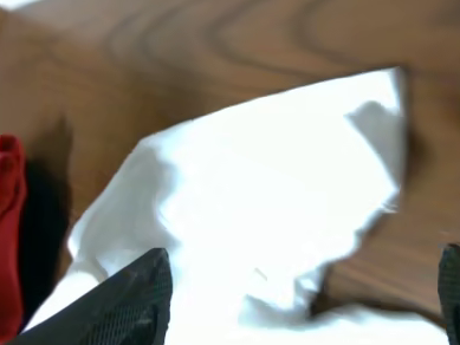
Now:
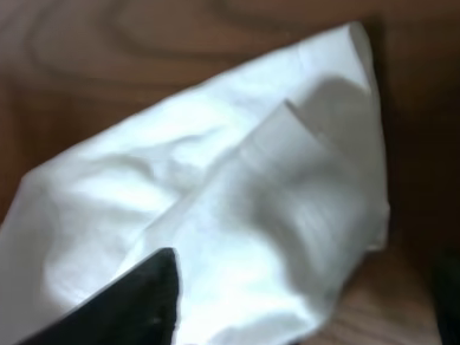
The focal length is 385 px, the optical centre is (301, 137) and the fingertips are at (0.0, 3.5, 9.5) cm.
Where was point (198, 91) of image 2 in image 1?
[280, 95]
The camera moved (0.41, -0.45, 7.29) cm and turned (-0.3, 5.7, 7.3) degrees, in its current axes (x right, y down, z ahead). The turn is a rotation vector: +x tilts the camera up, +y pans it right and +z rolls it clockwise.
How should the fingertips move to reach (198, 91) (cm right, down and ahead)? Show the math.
Match in image 1: (280, 95)
Lens distortion: small
With the camera's turn undone = (280, 95) rotated by (0.3, -5.7, -7.3) degrees = (236, 98)
Disparity in x = 236 − 198 = 38 px
Pixels from centre = 236 − 301 = -65 px
Depth = (focal length × move right − pixels from centre × move ahead) / disparity = (385 × 0.41 − (-65) × 7.29) / 38 = (157.85 − (-473.85)) / 38 = 631.7 / 38 = 16.6 cm
Right of the camera = (x − centre x) × depth / focal length = (198 − 301) × 16.6 / 385 = -4.4 cm
Down from the camera = (y − centre y) × depth / focal length = (91 − 137) × 16.6 / 385 = -2.0 cm
From the fingertips = (right, down, depth) − fingertips = (-4.4, -2.0, 16.6) − (0.0, 3.5, 9.5) = (-4.4, -5.5, 7.1) cm
Is that point where the fingertips would close? no
